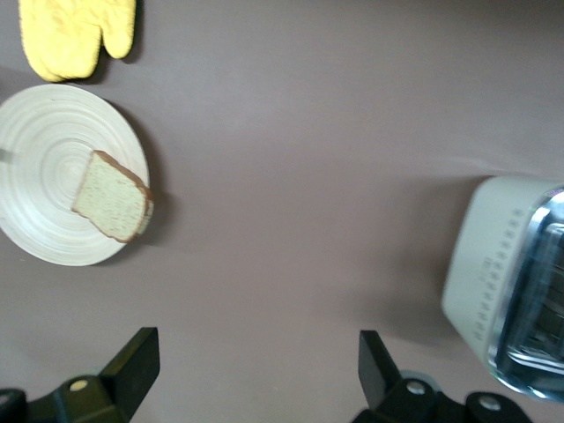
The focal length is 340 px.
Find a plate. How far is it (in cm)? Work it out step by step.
Position in the image: (51, 123)
Edge pixels: (74, 87), (74, 265)
Span in the image = 265 - 87 = 178 px
Real span: about 30.1 cm
Distance = focal length * real span / span in the image = 340 * 30.1 / 178 = 57.5 cm
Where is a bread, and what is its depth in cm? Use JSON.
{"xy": [115, 198], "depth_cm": 55.2}
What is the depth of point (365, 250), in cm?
56.6
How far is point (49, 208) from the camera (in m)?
0.606
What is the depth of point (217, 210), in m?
0.584
